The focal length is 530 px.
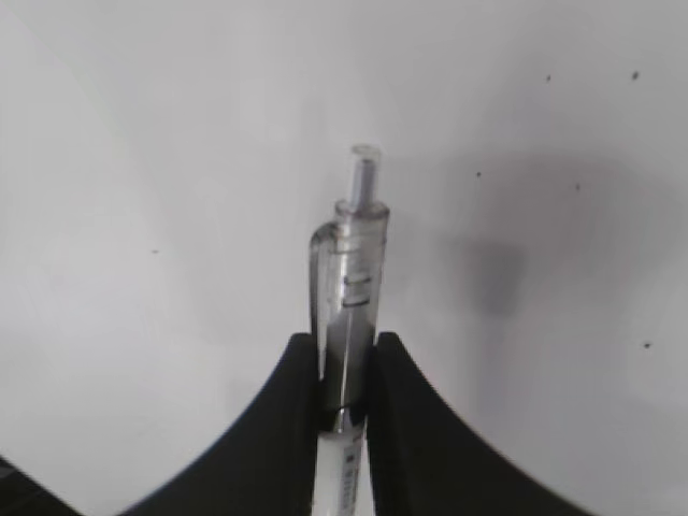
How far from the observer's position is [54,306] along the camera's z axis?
17.1cm

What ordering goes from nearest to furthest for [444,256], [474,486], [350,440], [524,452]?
[474,486] < [350,440] < [444,256] < [524,452]

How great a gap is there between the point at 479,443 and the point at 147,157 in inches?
4.31

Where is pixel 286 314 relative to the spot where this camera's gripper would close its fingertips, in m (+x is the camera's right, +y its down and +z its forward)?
(-0.016, -0.003, 0.031)

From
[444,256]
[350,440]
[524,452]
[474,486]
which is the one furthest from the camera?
[524,452]

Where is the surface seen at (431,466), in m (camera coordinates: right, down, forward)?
(0.011, 0.030, 0.070)

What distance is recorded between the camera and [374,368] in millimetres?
101

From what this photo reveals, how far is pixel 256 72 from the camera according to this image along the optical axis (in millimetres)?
125

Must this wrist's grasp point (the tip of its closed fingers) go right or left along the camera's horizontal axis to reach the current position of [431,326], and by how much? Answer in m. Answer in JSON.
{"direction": "right", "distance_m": 0.024}

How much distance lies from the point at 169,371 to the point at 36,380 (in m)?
0.06

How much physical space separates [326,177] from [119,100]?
0.186 feet

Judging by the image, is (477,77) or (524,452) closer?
(477,77)

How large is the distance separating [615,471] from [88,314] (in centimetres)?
16.4

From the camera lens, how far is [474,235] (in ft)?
0.43

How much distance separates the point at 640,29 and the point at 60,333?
0.600 ft

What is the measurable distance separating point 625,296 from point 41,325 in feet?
0.57

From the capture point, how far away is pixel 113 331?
170mm

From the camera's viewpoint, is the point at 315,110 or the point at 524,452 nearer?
the point at 315,110

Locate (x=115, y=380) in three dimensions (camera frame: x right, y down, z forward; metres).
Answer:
(-0.077, 0.048, 0.178)

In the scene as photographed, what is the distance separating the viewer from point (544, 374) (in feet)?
0.47

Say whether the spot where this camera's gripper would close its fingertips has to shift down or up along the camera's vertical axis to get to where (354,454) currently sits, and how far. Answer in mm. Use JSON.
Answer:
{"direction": "down", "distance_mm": 22}

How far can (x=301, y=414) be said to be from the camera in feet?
0.28

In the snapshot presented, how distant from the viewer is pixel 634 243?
12.4 centimetres

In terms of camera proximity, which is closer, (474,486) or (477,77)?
(474,486)

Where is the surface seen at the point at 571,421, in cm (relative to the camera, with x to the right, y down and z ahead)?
(6.2, 5.1, 14.7)

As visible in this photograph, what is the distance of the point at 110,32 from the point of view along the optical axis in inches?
5.06

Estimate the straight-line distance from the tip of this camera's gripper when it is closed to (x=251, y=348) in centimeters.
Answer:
4.9
